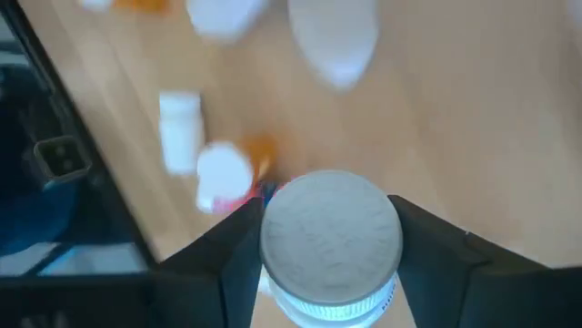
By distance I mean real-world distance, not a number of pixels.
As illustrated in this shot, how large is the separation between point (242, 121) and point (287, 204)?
0.204 meters

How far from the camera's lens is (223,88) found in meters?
0.275

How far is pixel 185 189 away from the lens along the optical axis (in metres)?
0.321

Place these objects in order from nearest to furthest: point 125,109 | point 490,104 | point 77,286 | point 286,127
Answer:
point 77,286
point 490,104
point 286,127
point 125,109

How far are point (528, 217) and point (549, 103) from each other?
0.086 metres

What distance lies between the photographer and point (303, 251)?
0.077 m

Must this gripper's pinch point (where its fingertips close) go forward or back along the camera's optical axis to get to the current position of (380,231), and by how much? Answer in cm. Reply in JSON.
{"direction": "back", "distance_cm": 2.8}

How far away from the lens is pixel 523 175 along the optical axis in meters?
0.219

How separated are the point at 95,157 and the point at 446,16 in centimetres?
38.0

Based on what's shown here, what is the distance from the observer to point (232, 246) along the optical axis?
0.224 feet

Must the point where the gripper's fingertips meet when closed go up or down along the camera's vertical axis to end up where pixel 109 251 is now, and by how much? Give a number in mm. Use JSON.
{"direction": "down", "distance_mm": 95}

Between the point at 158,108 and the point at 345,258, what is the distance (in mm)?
283

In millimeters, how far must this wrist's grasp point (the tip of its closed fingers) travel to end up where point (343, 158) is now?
154

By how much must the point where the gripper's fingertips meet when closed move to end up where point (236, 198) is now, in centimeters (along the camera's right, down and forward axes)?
(-5.2, 0.8, 11.9)

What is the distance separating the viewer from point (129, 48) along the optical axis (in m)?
0.294

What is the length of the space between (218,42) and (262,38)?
0.139ft

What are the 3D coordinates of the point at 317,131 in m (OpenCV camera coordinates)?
(0.023, -0.028, 0.258)

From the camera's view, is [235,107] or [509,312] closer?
[509,312]

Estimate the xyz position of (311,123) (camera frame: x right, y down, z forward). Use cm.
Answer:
(1.7, -3.5, 25.8)

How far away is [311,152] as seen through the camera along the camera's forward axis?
265 mm

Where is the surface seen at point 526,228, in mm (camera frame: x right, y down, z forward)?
(183, 50, 227)

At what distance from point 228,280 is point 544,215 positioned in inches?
10.21

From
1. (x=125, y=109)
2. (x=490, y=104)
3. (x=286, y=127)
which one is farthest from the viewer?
(x=125, y=109)

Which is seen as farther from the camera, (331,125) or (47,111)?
(47,111)

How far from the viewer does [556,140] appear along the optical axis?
0.206 m

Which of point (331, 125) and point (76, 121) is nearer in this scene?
point (331, 125)

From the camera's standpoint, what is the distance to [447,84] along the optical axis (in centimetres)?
21.8
